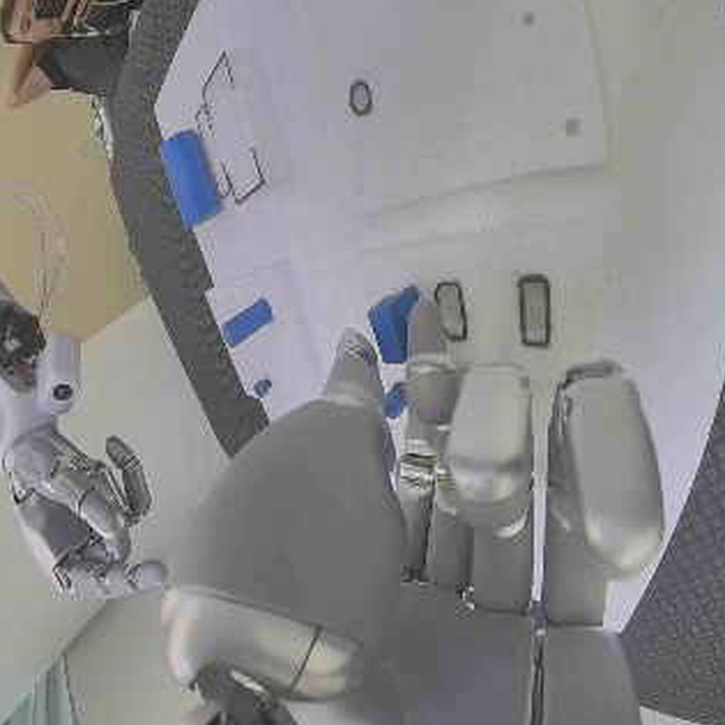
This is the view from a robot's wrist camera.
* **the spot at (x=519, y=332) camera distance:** 4.6in
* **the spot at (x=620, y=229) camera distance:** 3.2in
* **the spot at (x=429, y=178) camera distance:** 4.5in
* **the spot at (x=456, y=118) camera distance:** 3.8in
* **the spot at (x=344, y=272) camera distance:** 6.9in
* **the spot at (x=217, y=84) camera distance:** 6.0in
